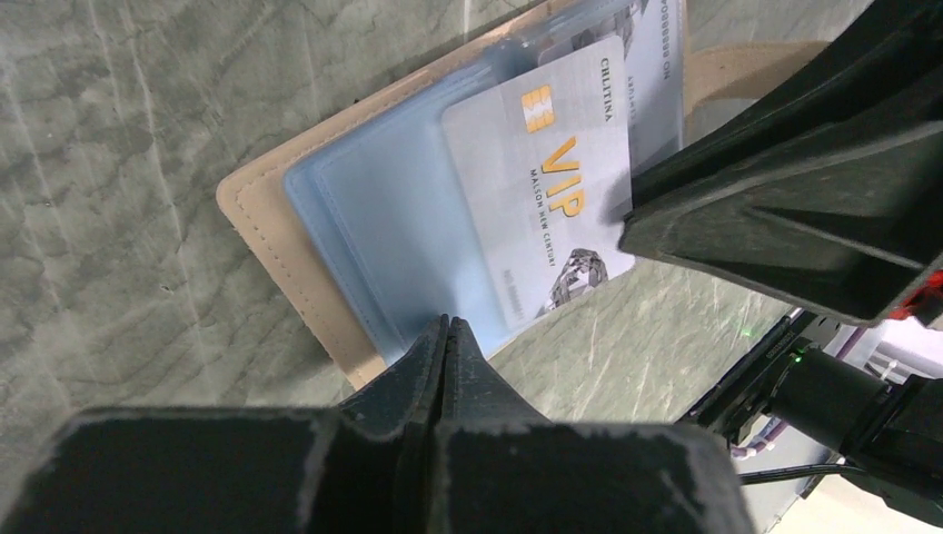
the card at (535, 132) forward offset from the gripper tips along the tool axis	3 cm
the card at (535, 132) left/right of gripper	right
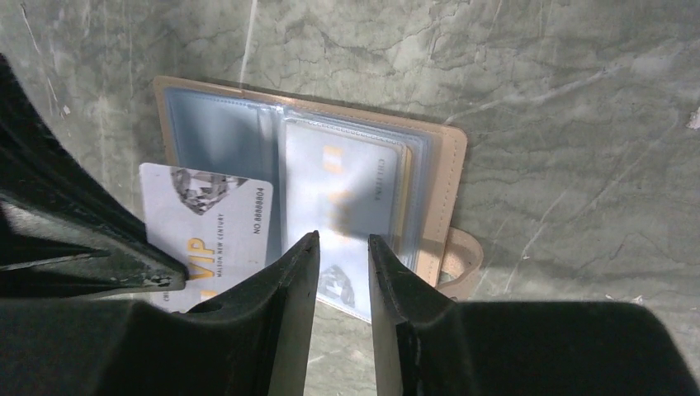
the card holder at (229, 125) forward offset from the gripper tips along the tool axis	5 cm
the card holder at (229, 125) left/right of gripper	left
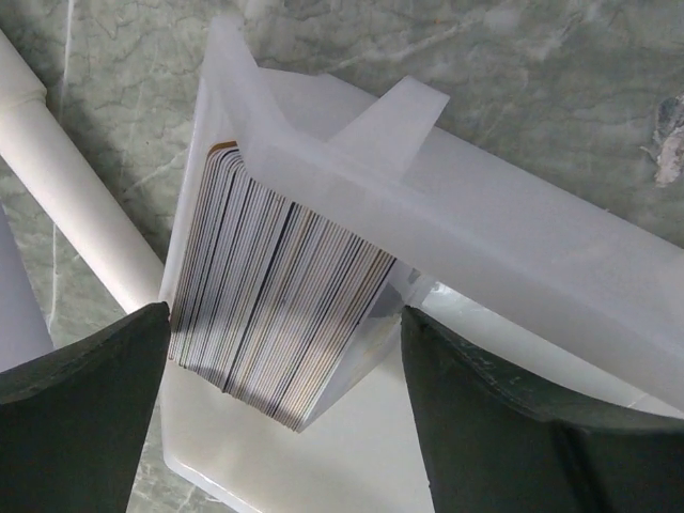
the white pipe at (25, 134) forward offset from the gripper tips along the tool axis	7 cm
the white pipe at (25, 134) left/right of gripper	left
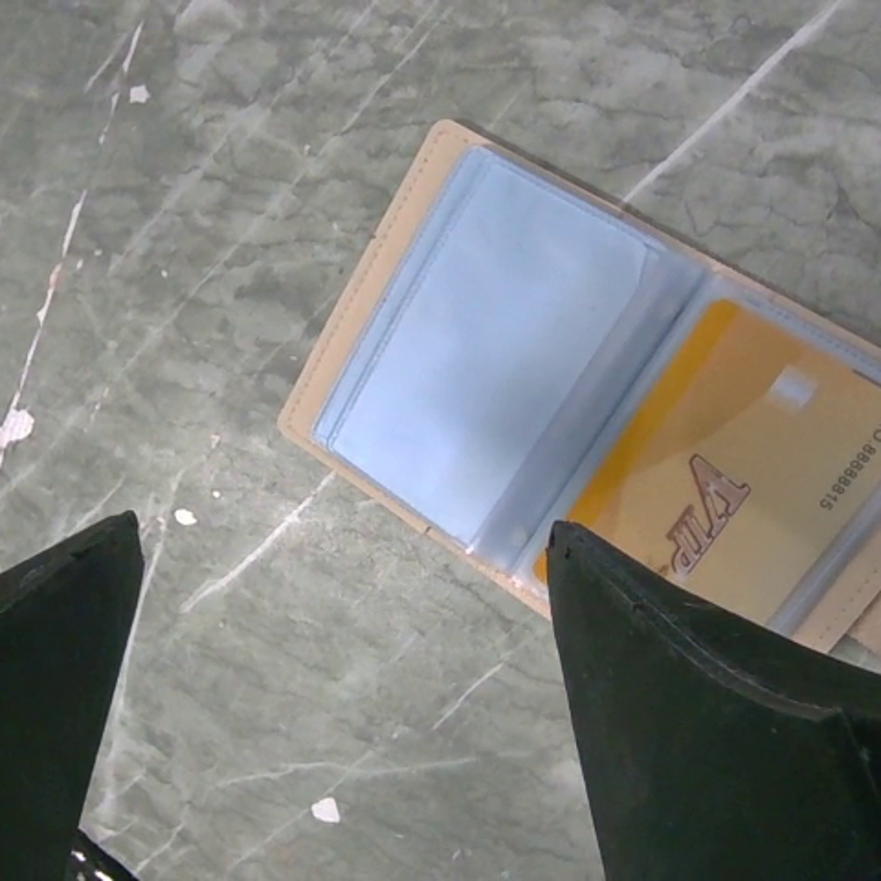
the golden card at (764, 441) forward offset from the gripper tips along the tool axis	4 cm
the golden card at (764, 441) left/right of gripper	right
